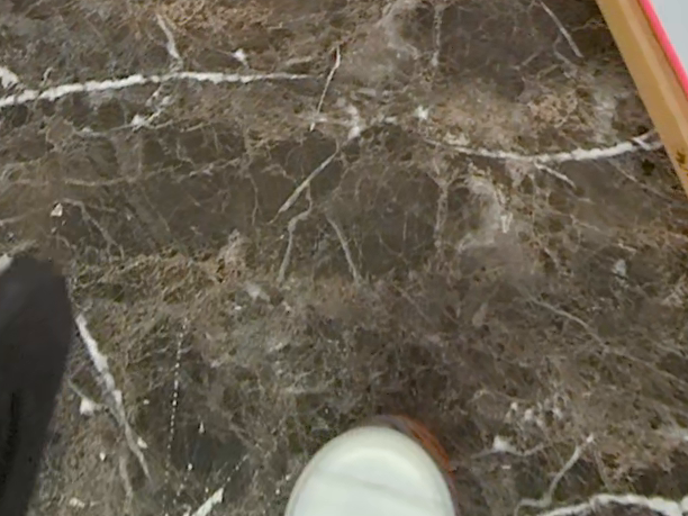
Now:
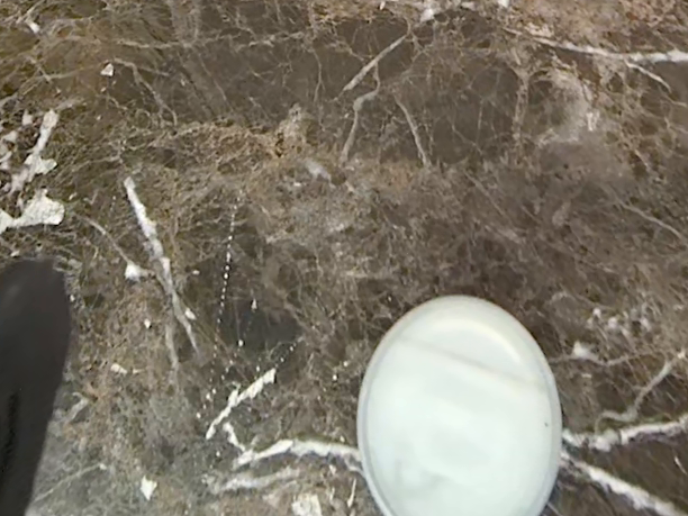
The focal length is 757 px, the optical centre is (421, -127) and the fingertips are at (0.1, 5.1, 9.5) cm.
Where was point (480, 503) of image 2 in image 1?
out of view
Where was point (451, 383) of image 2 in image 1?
[360, 509]
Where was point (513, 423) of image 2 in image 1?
out of view
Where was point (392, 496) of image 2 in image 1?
out of view
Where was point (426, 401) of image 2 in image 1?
out of view
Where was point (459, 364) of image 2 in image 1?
[367, 491]
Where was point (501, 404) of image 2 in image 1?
out of view
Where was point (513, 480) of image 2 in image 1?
out of view
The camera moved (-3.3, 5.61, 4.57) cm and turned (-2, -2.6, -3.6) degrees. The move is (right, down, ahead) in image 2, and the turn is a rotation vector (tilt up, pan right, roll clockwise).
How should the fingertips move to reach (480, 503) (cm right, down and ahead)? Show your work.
Match in image 1: out of view, so can't triangulate
Depth ≈ 23.4 cm
Right of the camera ≈ 1.8 cm
Down from the camera ≈ 18.2 cm
From the fingertips = (right, down, depth) − fingertips = (1.8, 18.2, 23.4) − (0.1, 5.1, 9.5) = (1.7, 13.1, 13.9) cm
Between the fingers? no
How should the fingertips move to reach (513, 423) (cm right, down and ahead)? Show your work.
Match in image 1: out of view, so can't triangulate
Depth ≈ 24.2 cm
Right of the camera ≈ 2.9 cm
Down from the camera ≈ 16.4 cm
From the fingertips = (right, down, depth) − fingertips = (2.9, 16.4, 24.2) − (0.1, 5.1, 9.5) = (2.8, 11.3, 14.7) cm
Between the fingers? no
